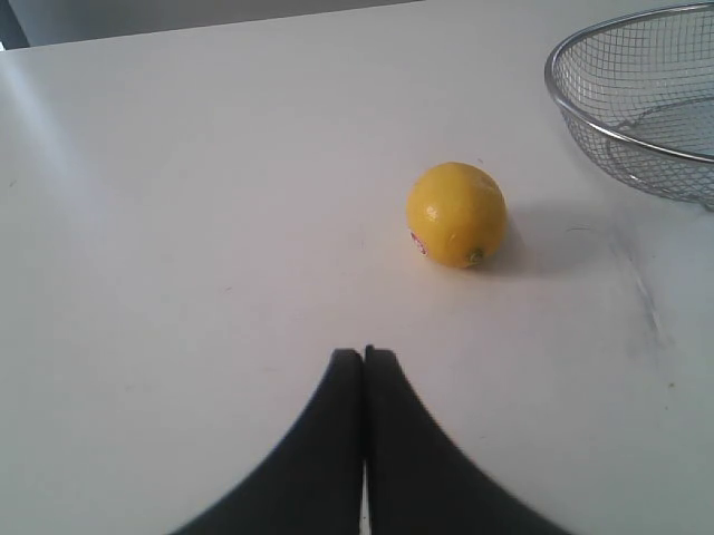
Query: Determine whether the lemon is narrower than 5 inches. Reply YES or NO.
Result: YES.
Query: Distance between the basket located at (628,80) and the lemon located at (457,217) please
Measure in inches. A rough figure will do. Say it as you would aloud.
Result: Ten inches.
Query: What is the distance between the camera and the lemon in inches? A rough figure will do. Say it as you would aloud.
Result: Eleven inches.
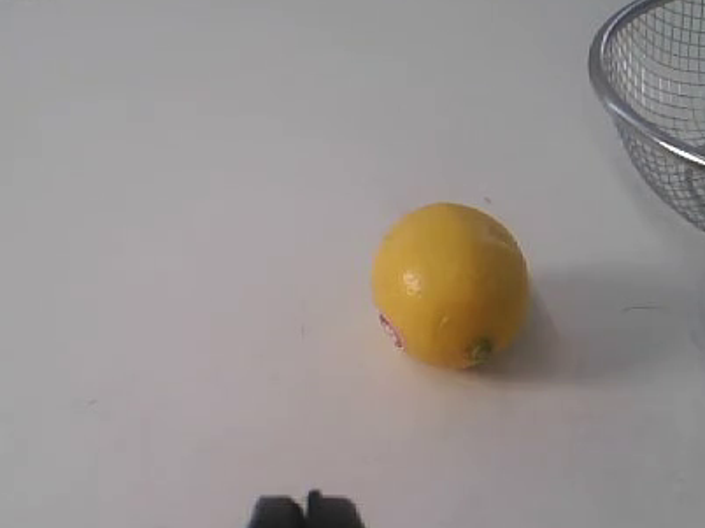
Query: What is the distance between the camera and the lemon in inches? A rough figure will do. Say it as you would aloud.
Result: Eleven inches.
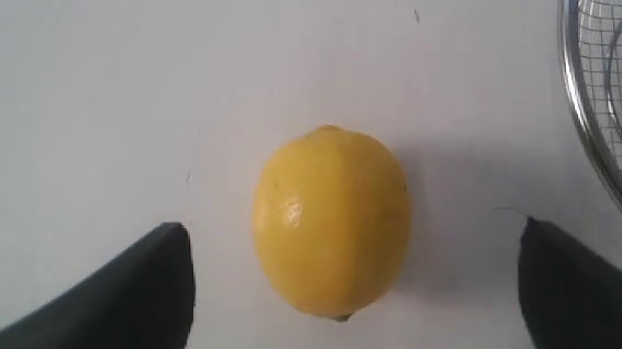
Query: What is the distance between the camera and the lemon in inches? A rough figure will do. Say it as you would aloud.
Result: Seven inches.
